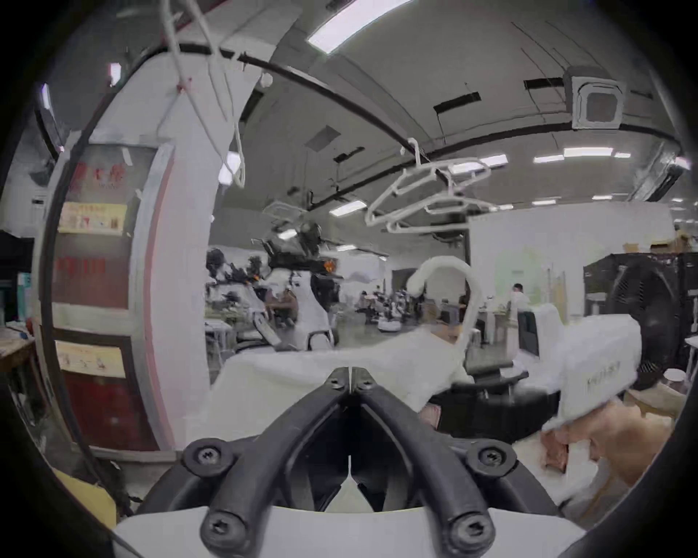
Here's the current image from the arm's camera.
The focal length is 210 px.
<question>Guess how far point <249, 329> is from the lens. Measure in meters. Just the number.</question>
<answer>3.47</answer>
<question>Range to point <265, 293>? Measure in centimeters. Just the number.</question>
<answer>248</answer>
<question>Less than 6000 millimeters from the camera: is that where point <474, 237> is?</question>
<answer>Yep.</answer>
